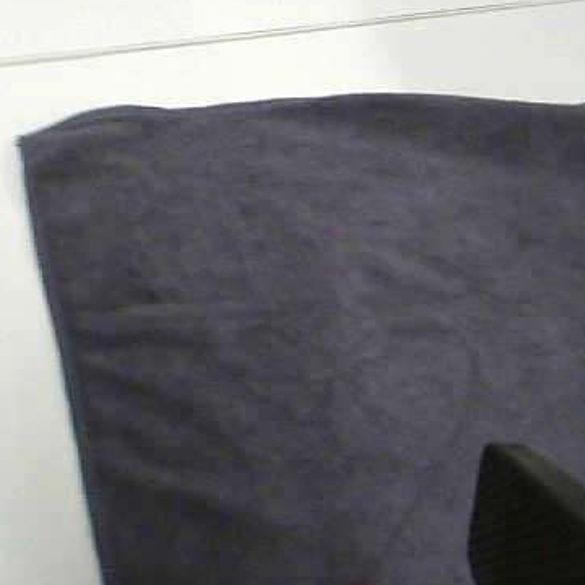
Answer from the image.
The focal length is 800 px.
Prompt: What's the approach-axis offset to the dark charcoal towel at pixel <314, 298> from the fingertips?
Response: about 24.1 cm

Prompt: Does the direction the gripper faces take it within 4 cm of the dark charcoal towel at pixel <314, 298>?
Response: nope

